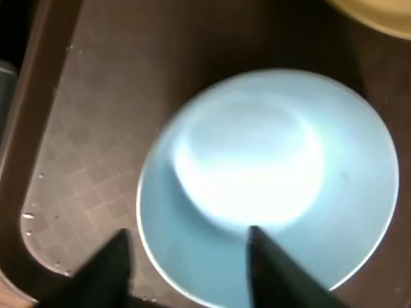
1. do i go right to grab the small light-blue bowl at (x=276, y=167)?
yes
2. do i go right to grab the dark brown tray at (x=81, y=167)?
no
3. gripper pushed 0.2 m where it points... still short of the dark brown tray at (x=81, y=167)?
no
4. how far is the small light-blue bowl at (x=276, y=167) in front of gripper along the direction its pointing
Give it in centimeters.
7.7
